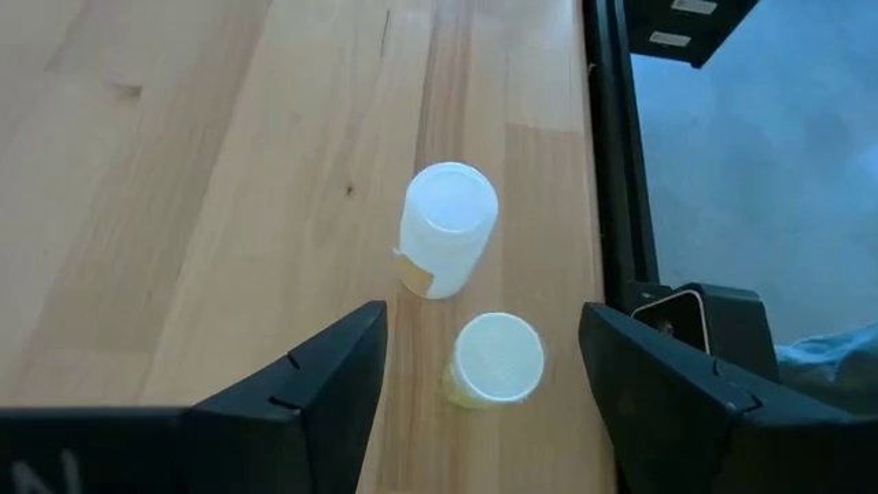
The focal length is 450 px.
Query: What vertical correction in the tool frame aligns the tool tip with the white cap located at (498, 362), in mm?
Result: down by 20 millimetres
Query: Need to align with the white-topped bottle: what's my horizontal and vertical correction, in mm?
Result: left by 8 millimetres / up by 17 millimetres
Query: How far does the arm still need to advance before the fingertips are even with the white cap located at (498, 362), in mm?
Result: approximately 14 millimetres
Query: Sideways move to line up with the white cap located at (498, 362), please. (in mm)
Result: right by 6 millimetres
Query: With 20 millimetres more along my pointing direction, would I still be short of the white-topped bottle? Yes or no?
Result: yes
